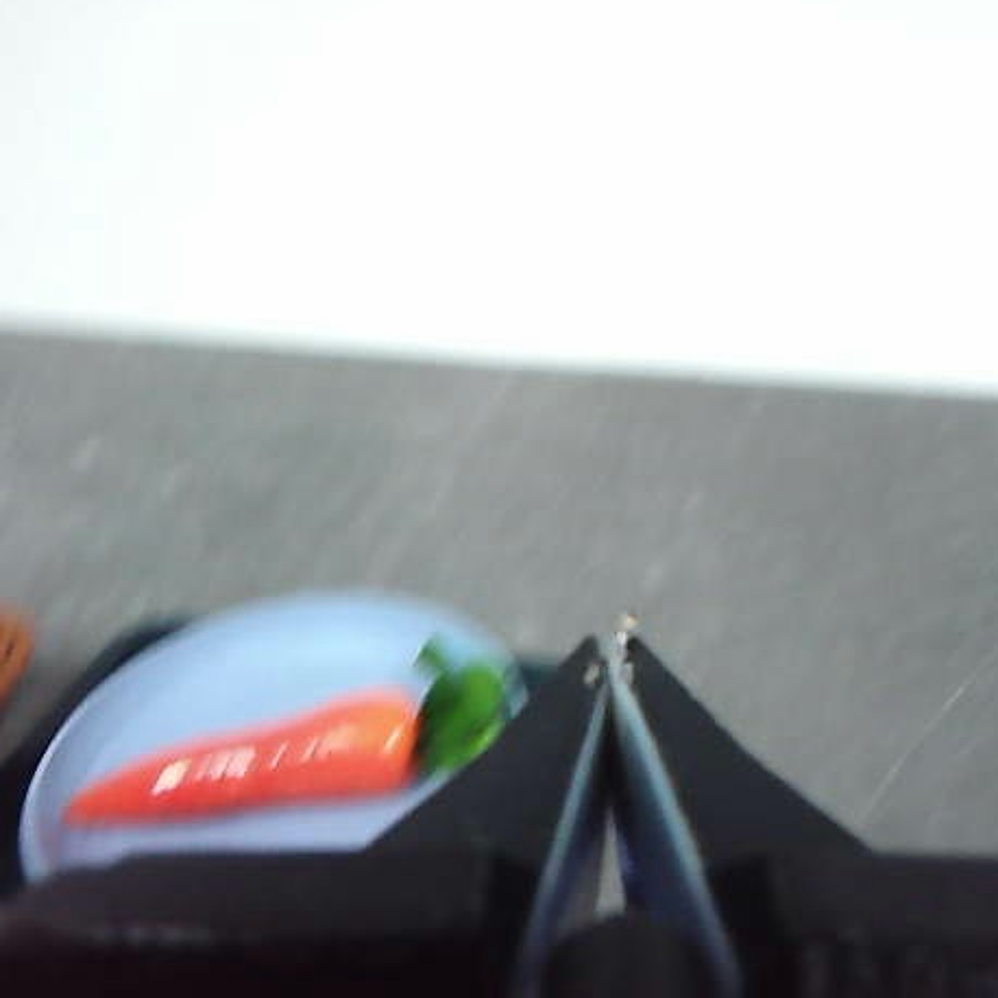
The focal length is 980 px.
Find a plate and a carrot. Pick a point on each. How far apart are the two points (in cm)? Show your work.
Plate: at (223, 683), depth ≈ 46.7 cm
Carrot: at (256, 757), depth ≈ 40.1 cm
Difference across the image ≈ 4.2 cm
Depth difference = 46.7 - 40.1 = 6.6 cm
Total distance = √(difference across the image² + depth difference²) = √(4.2² + 6.6²) = 7.8 cm
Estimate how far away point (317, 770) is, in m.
0.40
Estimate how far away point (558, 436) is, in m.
0.71
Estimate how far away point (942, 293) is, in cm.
75.0
